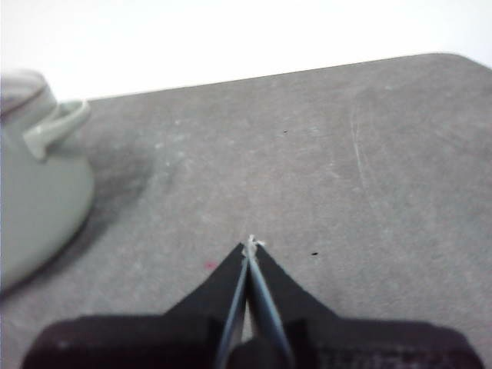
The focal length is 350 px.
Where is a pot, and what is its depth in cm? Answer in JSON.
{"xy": [38, 185], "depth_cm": 28.6}
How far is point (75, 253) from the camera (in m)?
0.332
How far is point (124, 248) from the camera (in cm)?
32.8
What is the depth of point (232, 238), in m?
0.321
